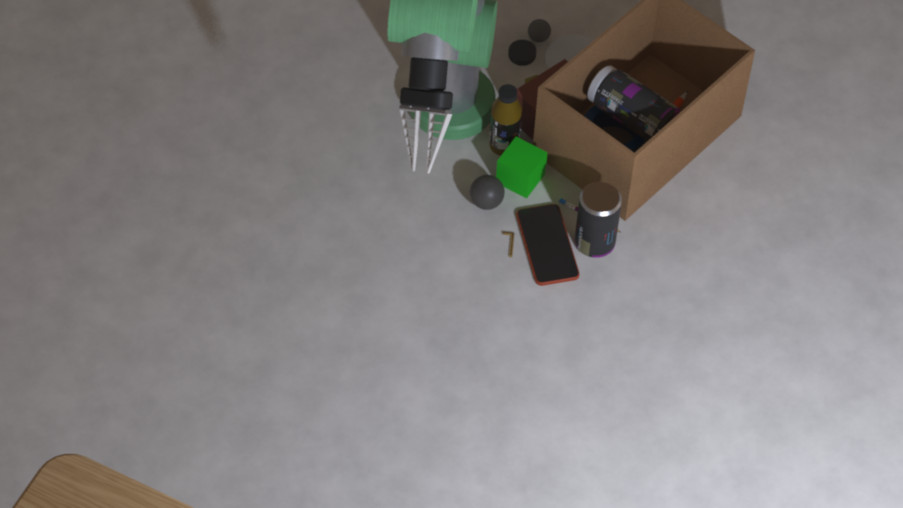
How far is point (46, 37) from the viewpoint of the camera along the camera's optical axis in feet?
12.728

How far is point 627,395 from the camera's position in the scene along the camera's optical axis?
3.504 metres

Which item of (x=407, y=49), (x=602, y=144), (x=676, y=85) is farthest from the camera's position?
(x=676, y=85)

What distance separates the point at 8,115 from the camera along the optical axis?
3.781 metres

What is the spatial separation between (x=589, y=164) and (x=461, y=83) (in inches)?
9.70

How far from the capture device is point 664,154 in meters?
3.647

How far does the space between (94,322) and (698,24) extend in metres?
1.085

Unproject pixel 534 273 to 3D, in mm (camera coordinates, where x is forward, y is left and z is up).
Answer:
(3620, -131, -31)

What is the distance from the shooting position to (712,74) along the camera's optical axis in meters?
3.800

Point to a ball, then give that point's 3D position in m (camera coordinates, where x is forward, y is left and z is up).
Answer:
[487,192], at (3.654, -0.057, 0.098)

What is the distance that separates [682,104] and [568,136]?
273mm

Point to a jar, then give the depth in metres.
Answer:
(631, 102), 3.680 metres

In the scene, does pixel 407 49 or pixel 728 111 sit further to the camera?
pixel 728 111

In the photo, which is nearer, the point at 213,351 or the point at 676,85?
the point at 213,351

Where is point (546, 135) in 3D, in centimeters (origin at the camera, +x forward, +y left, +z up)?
(370.1, -15.3, 19.2)

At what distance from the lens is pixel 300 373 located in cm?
351.0

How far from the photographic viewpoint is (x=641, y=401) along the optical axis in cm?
349.9

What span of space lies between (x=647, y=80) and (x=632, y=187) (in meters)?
0.300

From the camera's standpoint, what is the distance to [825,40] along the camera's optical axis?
3923mm
